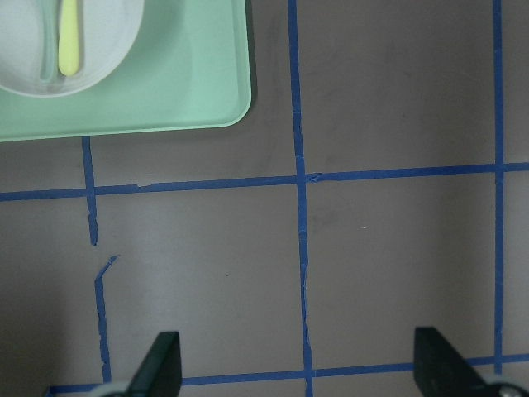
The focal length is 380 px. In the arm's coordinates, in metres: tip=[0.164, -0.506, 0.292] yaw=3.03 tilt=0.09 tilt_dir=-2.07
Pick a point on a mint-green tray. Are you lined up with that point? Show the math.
Mint-green tray: pixel (183, 78)
Spot straight below the gripper: (270, 243)
Error right in the picture ≈ -0.095 m
Error up in the picture ≈ 0.191 m
Picture right, in the arm's axes = (cos(yaw), sin(yaw)) = (cos(3.03), sin(3.03)) = (-0.994, 0.111)
Picture up, in the arm's axes = (-sin(yaw), cos(yaw)) = (-0.111, -0.994)
Move = error right * picture right + error up * picture up = -0.095 * (-0.994, 0.111) + 0.191 * (-0.111, -0.994) = (0.073, -0.200) m
Target = tip + move = (0.164, -0.506) + (0.073, -0.200) = (0.237, -0.706) m
Distance to move = sqrt(0.073^2 + (-0.200)^2) = 0.213 m
Lined up (within 0.02 m)? 0.213 >= 0.02, so no
